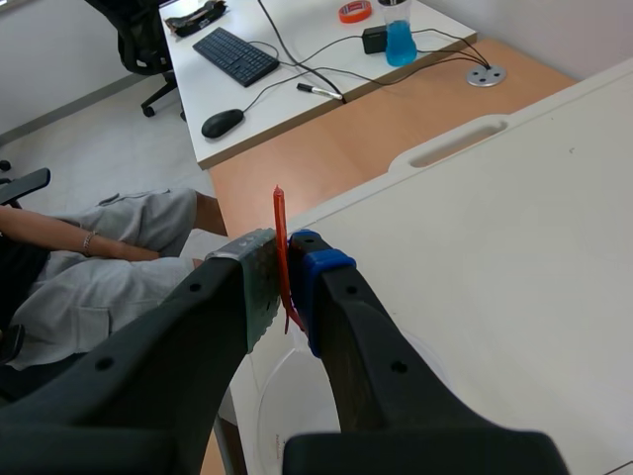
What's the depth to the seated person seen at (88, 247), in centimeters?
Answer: 99.3 cm.
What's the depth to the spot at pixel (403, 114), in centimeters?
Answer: 77.0 cm.
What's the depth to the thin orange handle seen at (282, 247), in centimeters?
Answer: 12.2 cm.
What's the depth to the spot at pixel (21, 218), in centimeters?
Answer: 93.5 cm.
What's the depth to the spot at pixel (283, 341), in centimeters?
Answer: 30.1 cm.
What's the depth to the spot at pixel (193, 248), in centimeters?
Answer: 172.5 cm.
